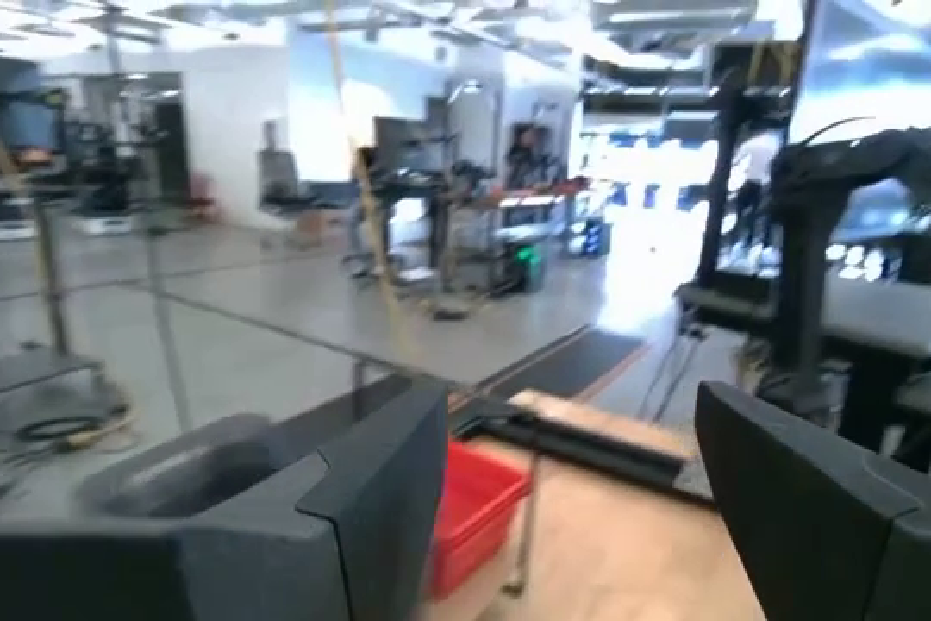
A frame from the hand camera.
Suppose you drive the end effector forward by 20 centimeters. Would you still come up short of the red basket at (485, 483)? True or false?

true

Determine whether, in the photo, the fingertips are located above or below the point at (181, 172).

In the photo, the fingertips are below the point at (181, 172).

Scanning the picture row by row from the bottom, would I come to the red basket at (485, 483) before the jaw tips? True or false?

True.

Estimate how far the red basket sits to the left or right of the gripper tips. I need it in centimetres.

4.5 centimeters to the left, more or less.

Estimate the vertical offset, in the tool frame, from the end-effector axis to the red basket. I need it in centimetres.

That's 26.6 centimeters down, gripper frame.

